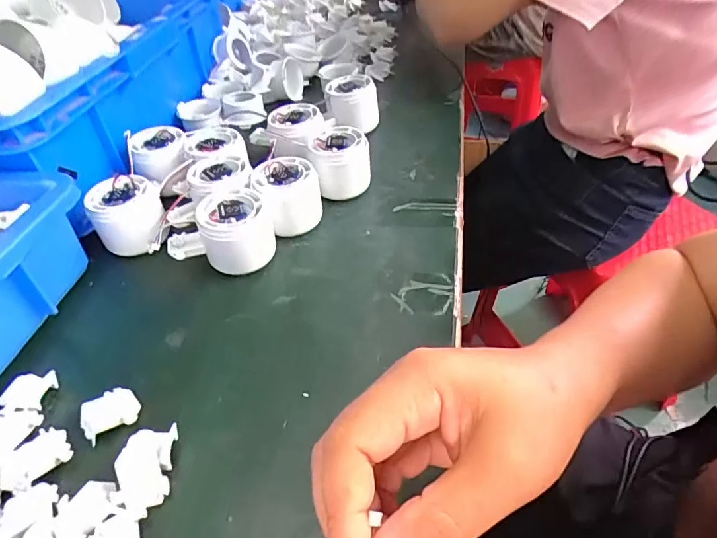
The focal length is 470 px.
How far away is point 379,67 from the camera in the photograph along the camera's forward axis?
64.5 centimetres

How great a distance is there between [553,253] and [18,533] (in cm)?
74.7

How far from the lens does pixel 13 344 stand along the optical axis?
0.331 meters

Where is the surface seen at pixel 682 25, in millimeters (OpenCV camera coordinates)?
(379, -285, 545)

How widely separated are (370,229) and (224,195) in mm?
129

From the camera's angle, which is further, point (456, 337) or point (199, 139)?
point (199, 139)

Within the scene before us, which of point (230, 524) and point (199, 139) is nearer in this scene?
point (230, 524)

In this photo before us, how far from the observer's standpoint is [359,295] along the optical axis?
1.196ft

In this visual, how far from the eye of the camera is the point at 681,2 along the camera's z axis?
0.535 metres

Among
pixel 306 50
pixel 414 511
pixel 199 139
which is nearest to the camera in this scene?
pixel 414 511

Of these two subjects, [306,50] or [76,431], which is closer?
[76,431]

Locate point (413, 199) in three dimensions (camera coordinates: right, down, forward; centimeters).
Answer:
(5.2, -6.6, 44.3)

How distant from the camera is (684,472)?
36.5cm

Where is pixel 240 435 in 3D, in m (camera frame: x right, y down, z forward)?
(-0.072, 0.102, 0.285)

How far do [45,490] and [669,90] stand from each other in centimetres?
74.1

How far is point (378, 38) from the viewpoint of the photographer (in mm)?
735

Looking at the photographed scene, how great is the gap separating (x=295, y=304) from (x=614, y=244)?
2.026ft

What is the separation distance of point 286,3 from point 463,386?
2.643 feet

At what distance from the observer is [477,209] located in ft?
2.410

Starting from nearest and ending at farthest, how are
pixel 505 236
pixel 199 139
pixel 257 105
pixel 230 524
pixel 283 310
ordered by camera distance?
pixel 230 524, pixel 283 310, pixel 199 139, pixel 257 105, pixel 505 236

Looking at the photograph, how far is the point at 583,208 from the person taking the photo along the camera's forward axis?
2.322 feet

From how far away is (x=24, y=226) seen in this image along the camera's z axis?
348 mm

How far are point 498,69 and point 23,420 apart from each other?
1597mm
